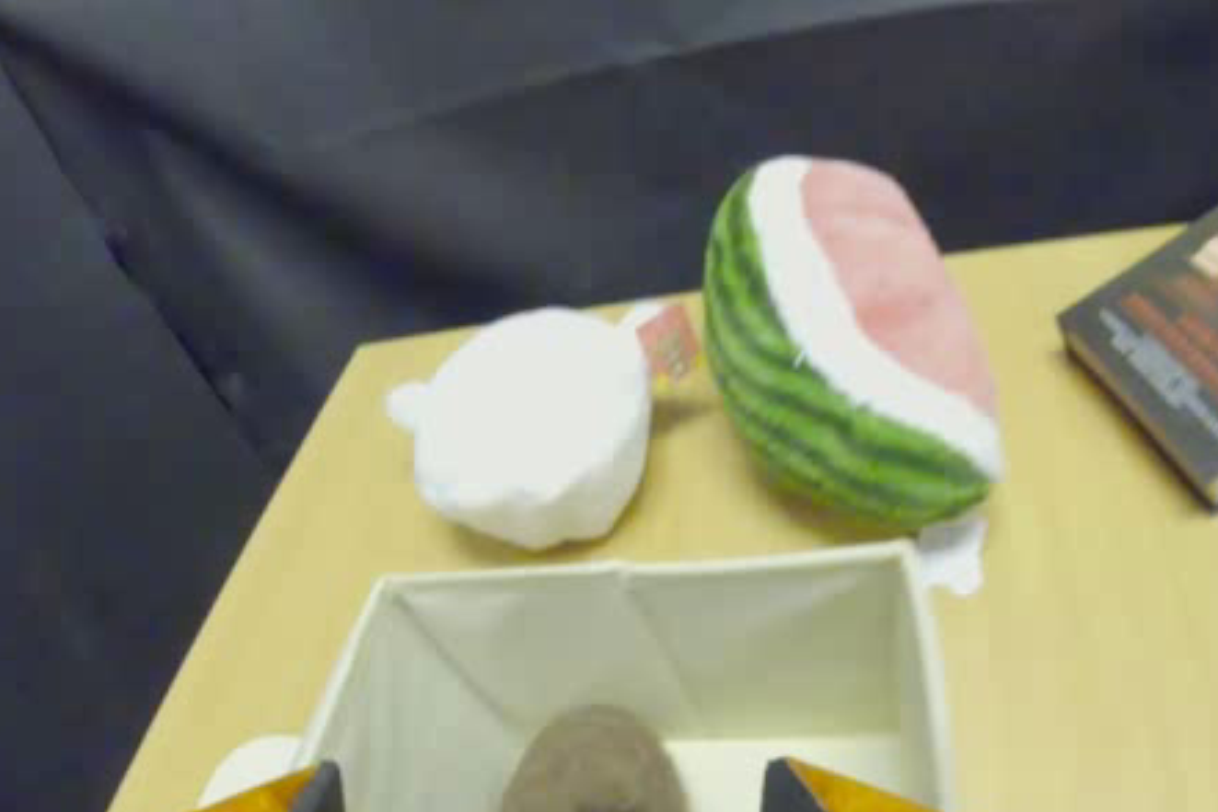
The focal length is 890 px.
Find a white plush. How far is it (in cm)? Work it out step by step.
Pixel: (528, 410)
Endpoints: (416, 476), (650, 392)
Span in the image = sqrt((650 - 416)^2 + (476 - 392)^2) = 249 px
True span ≈ 14.4 cm
Distance = focal length * true span / span in the image = 890 * 14.4 / 249 = 51.5 cm
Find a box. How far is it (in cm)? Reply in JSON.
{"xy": [760, 653], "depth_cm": 30.7}
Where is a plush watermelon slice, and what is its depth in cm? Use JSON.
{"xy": [846, 354], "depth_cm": 40.8}
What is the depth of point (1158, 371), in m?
0.431
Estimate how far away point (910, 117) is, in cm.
66.9
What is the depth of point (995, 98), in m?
0.640
